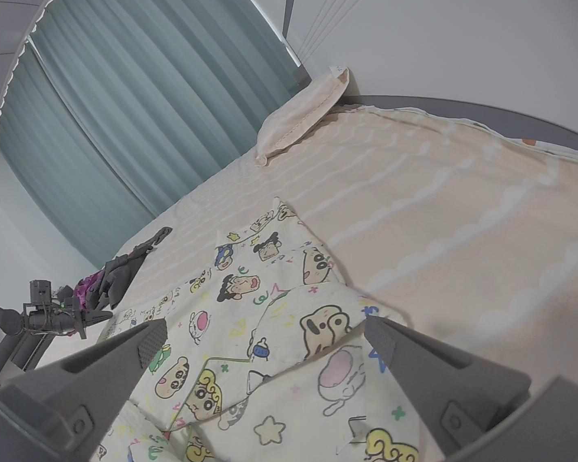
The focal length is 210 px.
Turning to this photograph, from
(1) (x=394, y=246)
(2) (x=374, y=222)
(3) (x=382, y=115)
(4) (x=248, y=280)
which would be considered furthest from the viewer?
(3) (x=382, y=115)

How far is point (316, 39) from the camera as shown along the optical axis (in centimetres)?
55.8

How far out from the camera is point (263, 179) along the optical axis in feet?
1.823

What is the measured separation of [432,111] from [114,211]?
2.459 metres

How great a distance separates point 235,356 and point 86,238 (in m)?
2.893

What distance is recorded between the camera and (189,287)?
316 millimetres

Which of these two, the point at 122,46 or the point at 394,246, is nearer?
the point at 394,246

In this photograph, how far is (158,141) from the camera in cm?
140.5

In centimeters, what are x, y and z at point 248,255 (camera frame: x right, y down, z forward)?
(-6.0, 3.6, 30.5)

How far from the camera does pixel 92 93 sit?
107.1 cm

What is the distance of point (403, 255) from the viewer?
181 mm

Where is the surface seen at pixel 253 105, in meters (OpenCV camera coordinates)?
(-0.240, -0.916, 1.373)

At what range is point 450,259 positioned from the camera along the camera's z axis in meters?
0.151

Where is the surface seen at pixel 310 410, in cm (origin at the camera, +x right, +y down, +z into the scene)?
(1.9, 12.7, 12.4)

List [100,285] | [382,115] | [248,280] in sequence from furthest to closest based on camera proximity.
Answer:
[100,285]
[382,115]
[248,280]

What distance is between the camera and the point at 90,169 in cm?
142.2

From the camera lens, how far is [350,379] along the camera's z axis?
0.421 feet

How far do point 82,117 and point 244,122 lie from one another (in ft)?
5.000

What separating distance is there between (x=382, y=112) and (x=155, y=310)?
0.620 m

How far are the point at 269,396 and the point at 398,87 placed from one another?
0.536m

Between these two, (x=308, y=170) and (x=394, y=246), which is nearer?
(x=394, y=246)

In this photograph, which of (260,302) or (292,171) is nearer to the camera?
(260,302)

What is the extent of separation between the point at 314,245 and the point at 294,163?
0.335 metres
